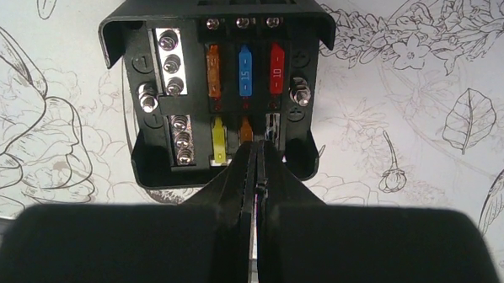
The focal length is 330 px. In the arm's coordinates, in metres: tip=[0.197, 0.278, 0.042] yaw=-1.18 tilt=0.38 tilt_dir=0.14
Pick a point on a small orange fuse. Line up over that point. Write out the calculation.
Small orange fuse: pixel (213, 60)
Spot straight below the gripper: (243, 109)
Gap right in the image ≈ -0.012 m
Gap up in the image ≈ 0.041 m
Image right, in the arm's axes = (cos(yaw), sin(yaw)) = (cos(-1.18), sin(-1.18)) = (0.381, -0.925)
Image up, in the arm's axes = (-sin(yaw), cos(yaw)) = (0.925, 0.381)
Move = gap right × image right + gap up × image up = -0.012 × (0.381, -0.925) + 0.041 × (0.925, 0.381) = (0.033, 0.027) m
Goal = tip + move = (0.197, 0.278) + (0.033, 0.027) = (0.230, 0.305) m
Distance to move = √(0.033² + 0.027²) = 0.043 m
Lined up already (within 0.02 m)? 0.043 ≥ 0.02, so no
